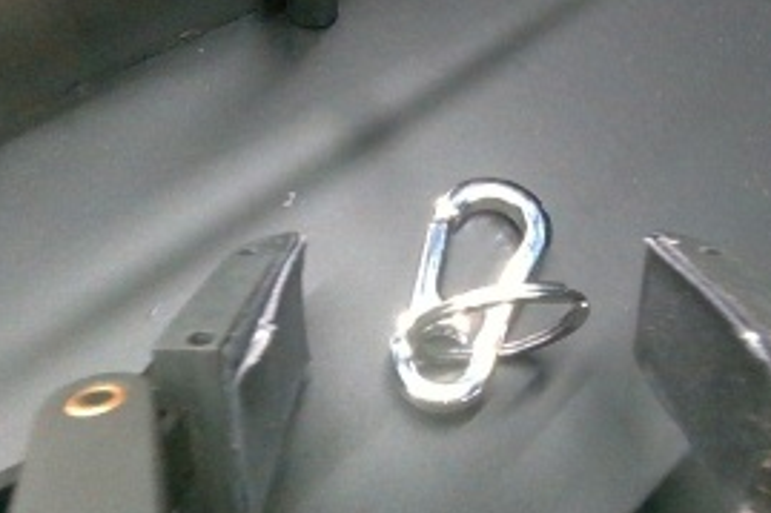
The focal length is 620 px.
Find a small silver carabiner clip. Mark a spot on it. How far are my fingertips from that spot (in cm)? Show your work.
Where the fingertips would meet: pixel (466, 279), depth: about 11.4 cm
Small silver carabiner clip: pixel (437, 316), depth: about 11.5 cm
Forward = object depth - fingertip depth = 11.5 - 11.4 = 0.1 cm
Right of the fingertips: about -0.5 cm
Down from the fingertips: about 0.7 cm
Straight-line distance = sqrt(forward^2 + right^2 + down^2) = sqrt(0.1^2 + (-0.5)^2 + 0.7^2) = 0.9 cm
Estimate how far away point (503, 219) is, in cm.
13.2
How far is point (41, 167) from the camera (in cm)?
12.5
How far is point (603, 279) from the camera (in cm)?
12.8
